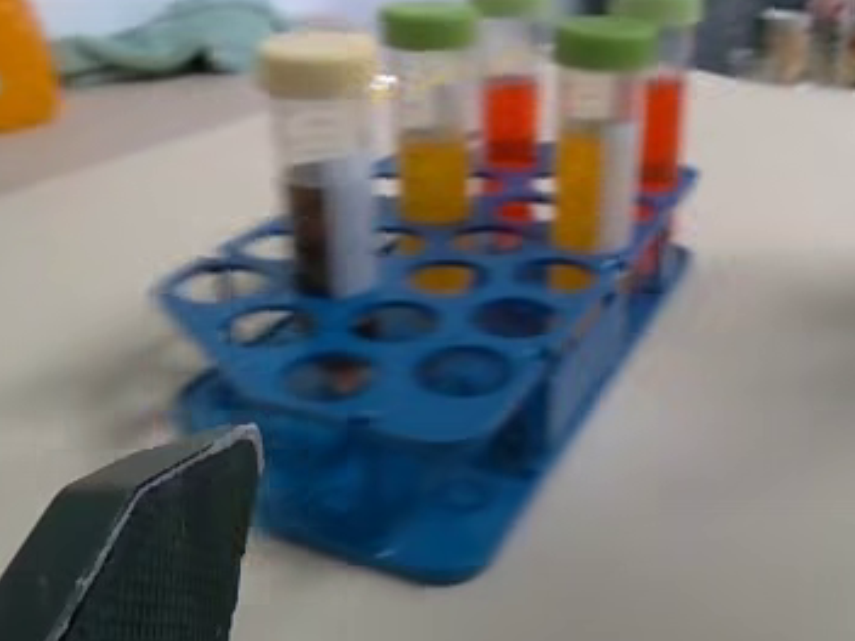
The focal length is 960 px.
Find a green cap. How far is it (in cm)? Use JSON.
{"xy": [591, 42], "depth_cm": 29.7}
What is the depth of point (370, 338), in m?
0.30
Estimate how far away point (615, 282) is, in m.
0.32
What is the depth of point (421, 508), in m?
0.27
